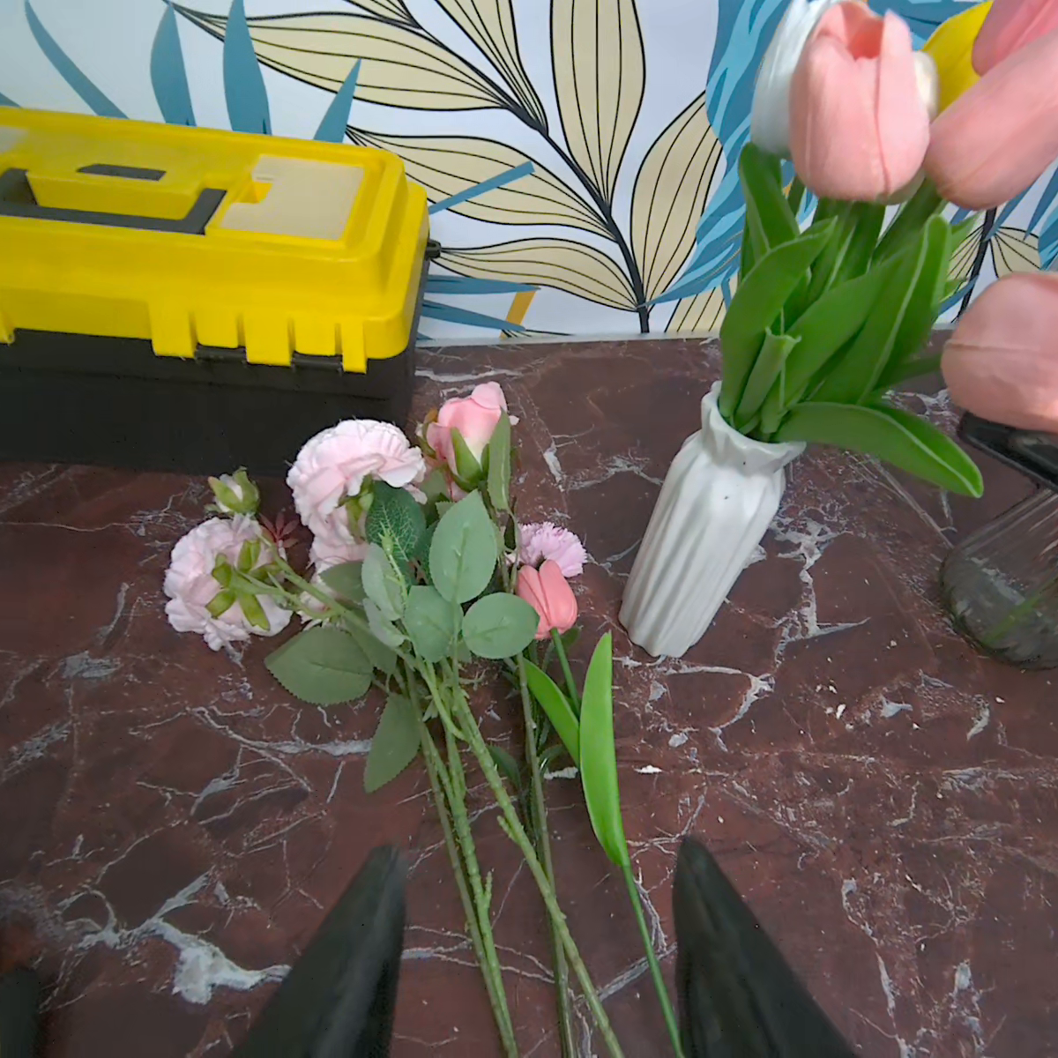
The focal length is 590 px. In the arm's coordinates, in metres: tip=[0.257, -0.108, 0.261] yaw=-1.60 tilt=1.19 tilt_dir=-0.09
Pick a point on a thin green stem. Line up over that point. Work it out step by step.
Thin green stem: pixel (633, 887)
Where the gripper would land: (454, 1001)
Error right in the picture ~ 0.090 m
Error up in the picture ~ 0.046 m
Picture right, in the arm's axes = (cos(yaw), sin(yaw)) = (cos(-1.60), sin(-1.60)) = (-0.029, -1.000)
Picture up, in the arm's axes = (-sin(yaw), cos(yaw)) = (1.000, -0.029)
Move = error right * picture right + error up * picture up = 0.090 * (-0.029, -1.000) + 0.046 * (1.000, -0.029) = (0.043, -0.091) m
Goal = tip + move = (0.257, -0.108) + (0.043, -0.091) = (0.300, -0.199) m
Length of the move = sqrt(0.043**2 + (-0.091)**2) = 0.101 m
Lined up already (within 0.02 m)? 0.101 >= 0.02, so no
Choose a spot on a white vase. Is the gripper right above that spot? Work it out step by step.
White vase: pixel (721, 494)
Where the gripper would land: (454, 1001)
Error right in the picture ~ 0.109 m
Error up in the picture ~ 0.180 m
Picture right, in the arm's axes = (cos(yaw), sin(yaw)) = (cos(-1.60), sin(-1.60)) = (-0.029, -1.000)
Picture up, in the arm's axes = (-sin(yaw), cos(yaw)) = (1.000, -0.029)
Move = error right * picture right + error up * picture up = 0.109 * (-0.029, -1.000) + 0.180 * (1.000, -0.029) = (0.177, -0.114) m
Goal = tip + move = (0.257, -0.108) + (0.177, -0.114) = (0.434, -0.222) m
Length of the move = sqrt(0.177**2 + (-0.114)**2) = 0.211 m
Lined up (within 0.02 m)? 0.211 >= 0.02, so no
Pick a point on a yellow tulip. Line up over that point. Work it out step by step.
Yellow tulip: pixel (950, 46)
Where the gripper would land: (454, 1001)
Error right in the picture ~ 0.121 m
Error up in the picture ~ 0.206 m
Picture right, in the arm's axes = (cos(yaw), sin(yaw)) = (cos(-1.60), sin(-1.60)) = (-0.029, -1.000)
Picture up, in the arm's axes = (-sin(yaw), cos(yaw)) = (1.000, -0.029)
Move = error right * picture right + error up * picture up = 0.121 * (-0.029, -1.000) + 0.206 * (1.000, -0.029) = (0.202, -0.127) m
Goal = tip + move = (0.257, -0.108) + (0.202, -0.127) = (0.459, -0.235) m
Length of the move = sqrt(0.202**2 + (-0.127)**2) = 0.239 m
Lined up already (within 0.02 m)? 0.239 >= 0.02, so no
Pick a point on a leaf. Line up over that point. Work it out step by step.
Leaf: pixel (321, 666)
Where the gripper would land: (454, 1001)
Error right in the picture ~ -0.097 m
Error up in the picture ~ 0.154 m
Picture right, in the arm's axes = (cos(yaw), sin(yaw)) = (cos(-1.60), sin(-1.60)) = (-0.029, -1.000)
Picture up, in the arm's axes = (-sin(yaw), cos(yaw)) = (1.000, -0.029)
Move = error right * picture right + error up * picture up = -0.097 * (-0.029, -1.000) + 0.154 * (1.000, -0.029) = (0.157, 0.093) m
Goal = tip + move = (0.257, -0.108) + (0.157, 0.093) = (0.414, -0.015) m
Length of the move = sqrt(0.157**2 + 0.093**2) = 0.182 m
Lined up already (within 0.02 m)? 0.182 >= 0.02, so no
